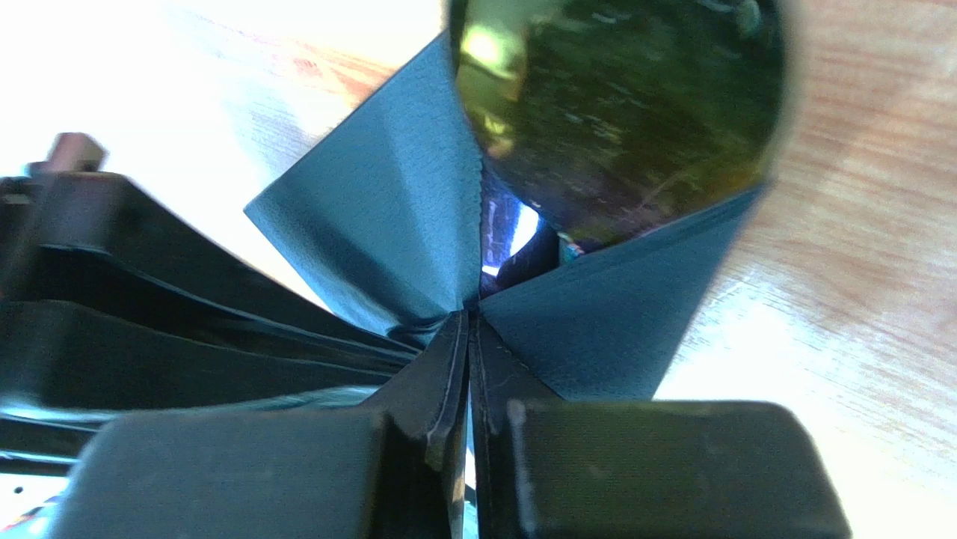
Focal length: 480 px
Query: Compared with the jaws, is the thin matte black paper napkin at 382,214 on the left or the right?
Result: For the thin matte black paper napkin at 382,214, it's left.
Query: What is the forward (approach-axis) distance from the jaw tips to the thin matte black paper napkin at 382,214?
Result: That'd be 0.7 in.
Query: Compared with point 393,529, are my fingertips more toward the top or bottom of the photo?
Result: The fingertips are nearer the top of the photo than point 393,529.
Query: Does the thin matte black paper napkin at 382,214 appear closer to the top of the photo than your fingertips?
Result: Yes.
